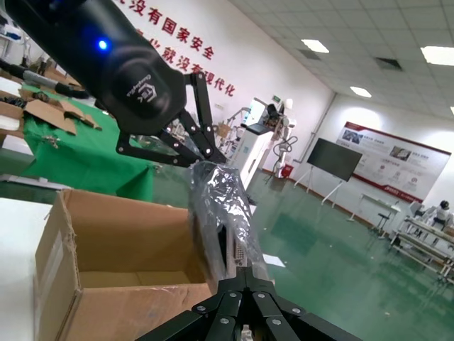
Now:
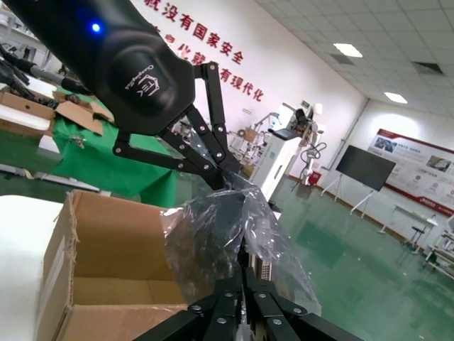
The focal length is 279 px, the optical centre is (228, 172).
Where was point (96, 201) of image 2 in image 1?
[86, 198]
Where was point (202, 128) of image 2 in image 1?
[193, 128]
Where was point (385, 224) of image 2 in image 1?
[354, 212]
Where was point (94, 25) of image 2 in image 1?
[101, 42]
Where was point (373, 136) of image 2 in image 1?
[341, 129]
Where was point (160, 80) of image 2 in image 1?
[157, 88]
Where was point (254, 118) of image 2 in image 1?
[226, 113]
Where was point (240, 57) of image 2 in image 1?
[210, 52]
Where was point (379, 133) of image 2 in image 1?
[346, 126]
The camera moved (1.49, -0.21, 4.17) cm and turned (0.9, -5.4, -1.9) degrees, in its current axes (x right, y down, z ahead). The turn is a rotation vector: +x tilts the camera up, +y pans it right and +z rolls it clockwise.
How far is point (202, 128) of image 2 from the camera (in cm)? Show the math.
Match in image 1: (193, 128)
Lens distortion: small
Without the rotation = (193, 128) rotated by (-0.9, 5.4, 1.9) degrees = (221, 132)
Shift in x = 221 − 202 = 19 px
Pixels from centre = 221 − 228 = -7 px
Depth = (focal length × move right − pixels from centre × move ahead) / shift = (279 × 1.49 − (-7) × 4.17) / 19 = (415.71 − (-29.19)) / 19 = 444.9 / 19 = 23.4 cm
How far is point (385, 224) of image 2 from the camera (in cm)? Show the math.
Match in image 1: (354, 212)
Lens distortion: small
Without the rotation = (354, 212) rotated by (-0.9, 5.4, 1.9) degrees = (386, 223)
Shift in x = 386 − 385 = 1 px, too small to triangulate
Estimated depth ≈ 620.8 cm
